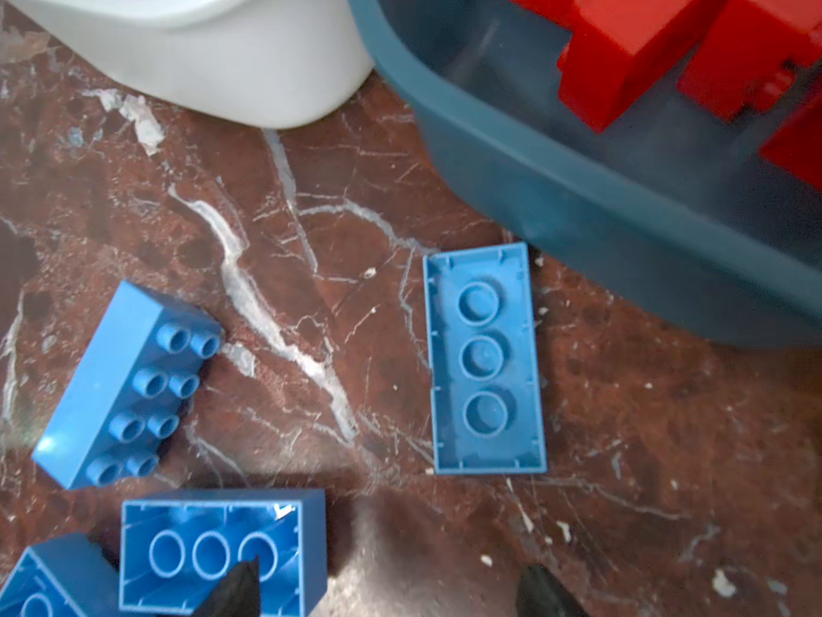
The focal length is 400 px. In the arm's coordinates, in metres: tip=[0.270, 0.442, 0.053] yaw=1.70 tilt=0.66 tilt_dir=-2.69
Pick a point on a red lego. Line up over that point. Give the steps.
Red lego: pixel (635, 33)
Spot straight below the gripper: (407, 533)
Error right in the picture ≈ 0.066 m
Error up in the picture ≈ 0.125 m
Picture right, in the arm's axes = (cos(yaw), sin(yaw)) = (cos(1.70), sin(1.70)) = (-0.129, 0.992)
Picture up, in the arm's axes = (-sin(yaw), cos(yaw)) = (-0.992, -0.129)
Move = error right × picture right + error up × picture up = 0.066 × (-0.129, 0.992) + 0.125 × (-0.992, -0.129) = (-0.133, 0.049) m
New position = tip + move = (0.270, 0.442) + (-0.133, 0.049) = (0.137, 0.491) m
Length of the move = √((-0.133)² + 0.049²) = 0.142 m
Lined up to begin with (within 0.02 m)? 0.142 ≥ 0.02, so no
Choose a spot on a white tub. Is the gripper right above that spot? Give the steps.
White tub: pixel (261, 60)
Spot straight below the gripper: (407, 533)
Error right in the picture ≈ -0.033 m
Error up in the picture ≈ 0.132 m
Picture right, in the arm's axes = (cos(yaw), sin(yaw)) = (cos(1.70), sin(1.70)) = (-0.129, 0.992)
Picture up, in the arm's axes = (-sin(yaw), cos(yaw)) = (-0.992, -0.129)
Move = error right × picture right + error up × picture up = -0.033 × (-0.129, 0.992) + 0.132 × (-0.992, -0.129) = (-0.127, -0.050) m
New position = tip + move = (0.270, 0.442) + (-0.127, -0.050) = (0.143, 0.392) m
Length of the move = √((-0.127)² + (-0.050)²) = 0.136 m
Lined up (within 0.02 m)? 0.136 ≥ 0.02, so no
